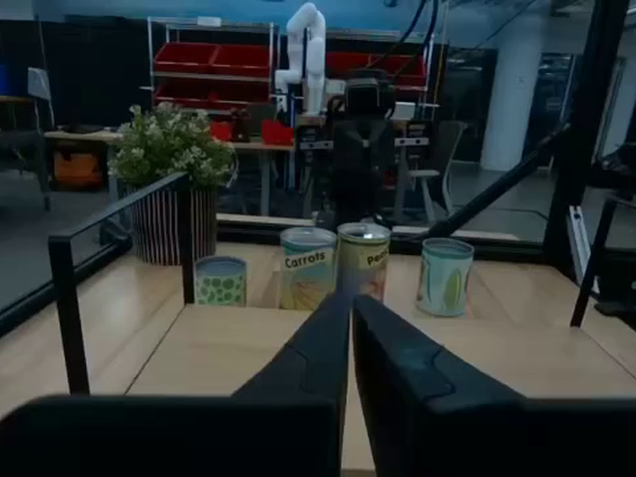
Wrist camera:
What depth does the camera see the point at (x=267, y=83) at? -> 384.8 cm.
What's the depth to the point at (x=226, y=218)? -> 84.6 cm.
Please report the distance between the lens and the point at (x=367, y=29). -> 442.6 cm.
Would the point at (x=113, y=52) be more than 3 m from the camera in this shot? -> Yes.
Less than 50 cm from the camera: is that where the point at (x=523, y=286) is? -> No.
